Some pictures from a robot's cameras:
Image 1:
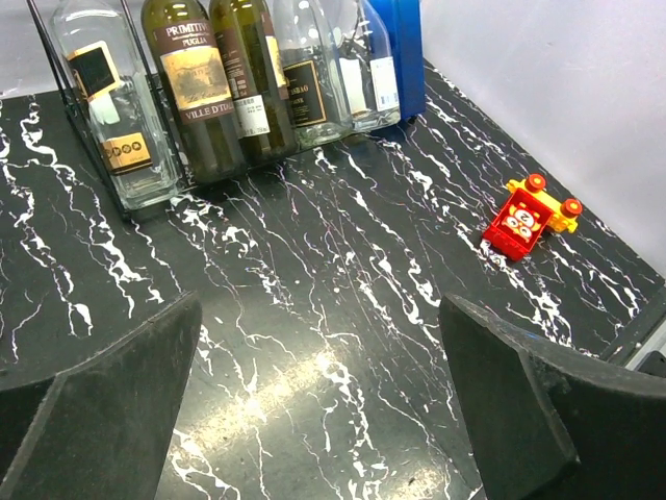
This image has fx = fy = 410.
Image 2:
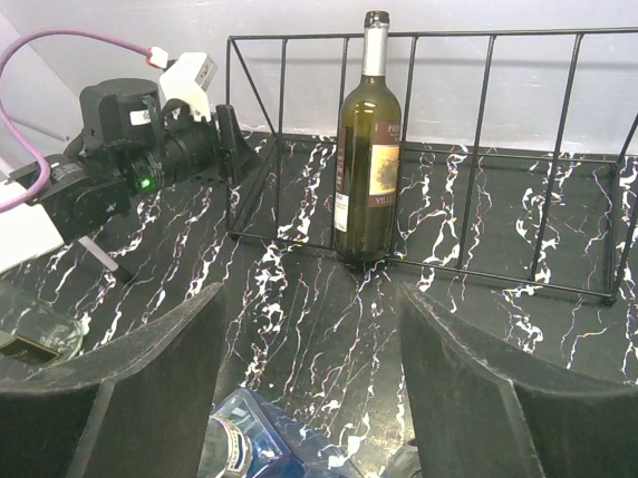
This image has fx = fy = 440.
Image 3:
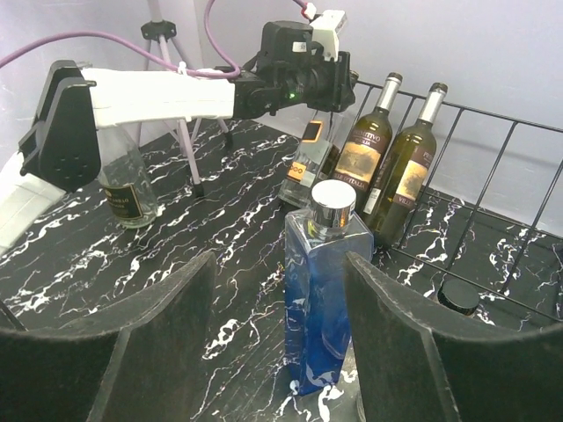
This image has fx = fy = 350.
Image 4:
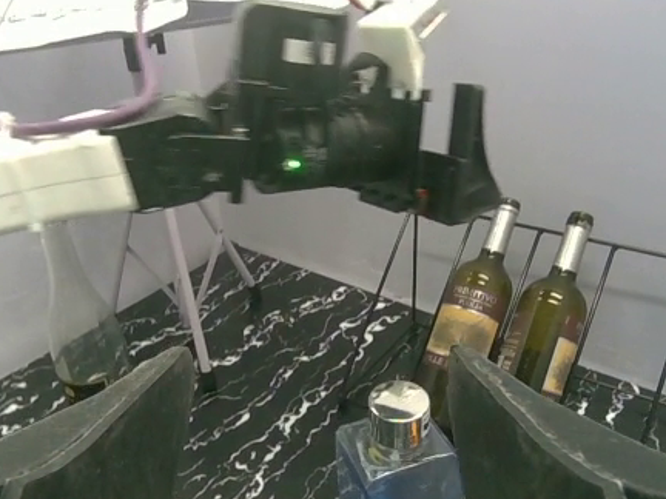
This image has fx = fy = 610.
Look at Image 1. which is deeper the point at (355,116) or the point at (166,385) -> the point at (355,116)
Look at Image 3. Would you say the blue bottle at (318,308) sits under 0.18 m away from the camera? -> no
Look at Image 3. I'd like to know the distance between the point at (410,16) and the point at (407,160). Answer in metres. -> 0.275 m
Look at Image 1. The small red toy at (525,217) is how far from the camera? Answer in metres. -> 0.611 m
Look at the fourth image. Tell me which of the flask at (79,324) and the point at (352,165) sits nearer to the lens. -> the point at (352,165)
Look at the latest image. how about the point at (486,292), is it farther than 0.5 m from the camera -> yes
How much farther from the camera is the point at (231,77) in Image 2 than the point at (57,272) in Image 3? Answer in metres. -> 0.122 m
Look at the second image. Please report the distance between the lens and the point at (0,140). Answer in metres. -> 0.778 m
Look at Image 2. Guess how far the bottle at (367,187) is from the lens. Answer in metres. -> 0.521 m
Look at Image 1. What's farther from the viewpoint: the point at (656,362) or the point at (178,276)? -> the point at (656,362)
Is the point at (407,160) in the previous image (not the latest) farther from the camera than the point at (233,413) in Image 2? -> yes
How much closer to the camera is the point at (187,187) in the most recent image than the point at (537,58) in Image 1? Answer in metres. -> 0.335 m
